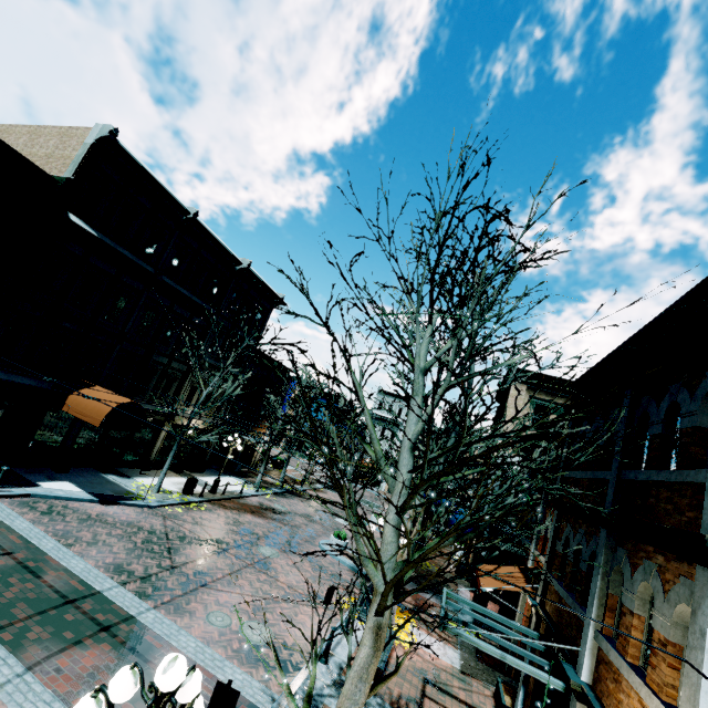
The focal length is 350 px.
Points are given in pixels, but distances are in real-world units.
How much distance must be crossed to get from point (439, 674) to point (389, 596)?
33.2 feet

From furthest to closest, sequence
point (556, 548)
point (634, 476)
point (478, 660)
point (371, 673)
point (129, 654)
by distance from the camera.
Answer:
point (478, 660) > point (556, 548) > point (129, 654) > point (634, 476) > point (371, 673)

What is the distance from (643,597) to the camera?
536 centimetres

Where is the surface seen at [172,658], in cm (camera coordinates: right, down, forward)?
(-155, 260, 302)

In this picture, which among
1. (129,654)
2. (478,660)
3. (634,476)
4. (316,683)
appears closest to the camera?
(634,476)

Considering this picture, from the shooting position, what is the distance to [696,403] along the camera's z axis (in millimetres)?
5191

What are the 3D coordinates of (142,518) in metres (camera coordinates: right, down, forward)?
(-8.88, 6.88, 14.84)

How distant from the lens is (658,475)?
554 centimetres

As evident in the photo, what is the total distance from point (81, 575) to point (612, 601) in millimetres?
12803

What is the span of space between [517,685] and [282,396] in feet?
86.8

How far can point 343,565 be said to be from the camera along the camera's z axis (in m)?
17.6

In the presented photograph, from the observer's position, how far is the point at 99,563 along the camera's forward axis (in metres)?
10.7

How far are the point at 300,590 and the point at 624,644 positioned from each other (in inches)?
441

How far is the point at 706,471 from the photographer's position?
4.50 meters

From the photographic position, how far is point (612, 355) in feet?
26.6

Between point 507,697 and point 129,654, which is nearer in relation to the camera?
point 129,654

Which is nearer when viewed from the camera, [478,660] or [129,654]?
[129,654]

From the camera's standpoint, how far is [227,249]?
72.4 feet

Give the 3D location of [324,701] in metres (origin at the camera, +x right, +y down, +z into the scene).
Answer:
(-0.69, 8.15, 8.29)

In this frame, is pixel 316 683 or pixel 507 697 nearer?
pixel 316 683

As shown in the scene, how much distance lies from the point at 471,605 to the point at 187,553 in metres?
10.1

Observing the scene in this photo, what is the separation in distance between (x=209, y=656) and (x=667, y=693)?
909cm

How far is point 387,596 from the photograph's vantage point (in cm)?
399
